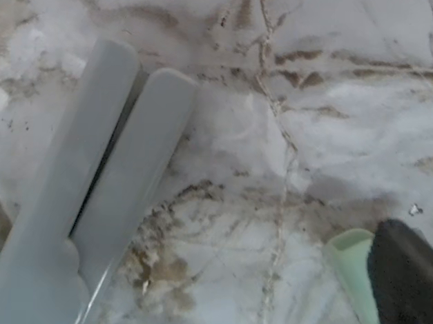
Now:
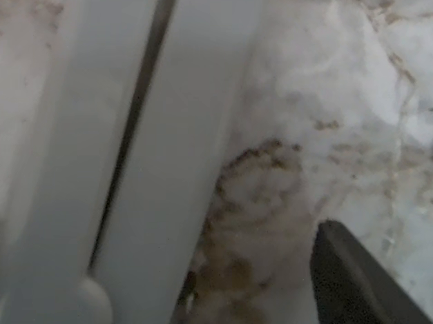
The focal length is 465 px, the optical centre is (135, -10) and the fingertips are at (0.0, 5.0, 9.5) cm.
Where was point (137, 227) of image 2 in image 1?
[101, 213]
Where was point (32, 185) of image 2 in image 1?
[41, 188]
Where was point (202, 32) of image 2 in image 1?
[161, 102]
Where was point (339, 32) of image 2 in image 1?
[252, 114]
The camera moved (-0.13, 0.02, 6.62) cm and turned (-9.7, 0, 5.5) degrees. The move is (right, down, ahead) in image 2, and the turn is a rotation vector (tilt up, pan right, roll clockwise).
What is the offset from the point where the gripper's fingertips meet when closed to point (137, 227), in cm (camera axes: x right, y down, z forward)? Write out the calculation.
Same point in image 1: (101, 213)
Lens distortion: small
Corrected for the turn = (101, 213) rotated by (9.7, 0, -5.5) degrees = (120, 125)
Disparity in y = 125 - 227 = -102 px
Pixels from centre = 125 - (-10) = 135 px
Depth = (focal length × move down - pixels from centre × move ahead) / disparity = (465 × 0.02 - 135 × 6.62) / (-102) = (9.3 - 893.7) / (-102) = -884.4 / (-102) = 8.7 cm
Right of the camera ≈ 0.0 cm
Down from the camera ≈ 4.1 cm
From the fingertips = (right, down, depth) - fingertips = (0.0, 4.1, 8.7) - (0.0, 5.0, 9.5) = (0.0, -0.9, -0.8) cm
If I closed now, would that point be between the fingertips? maybe
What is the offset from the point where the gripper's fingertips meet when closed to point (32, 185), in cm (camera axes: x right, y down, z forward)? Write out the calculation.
Same point in image 1: (41, 188)
Lens distortion: small, but non-square pixels can throw off triangulation
Depth by eye ≈ 8.4 cm
Right of the camera ≈ -1.9 cm
Down from the camera ≈ 3.3 cm
From the fingertips = (right, down, depth) - fingertips = (-1.9, 3.3, 8.4) - (0.0, 5.0, 9.5) = (-1.9, -1.7, -1.1) cm
If I closed now, would that point be between the fingertips? no
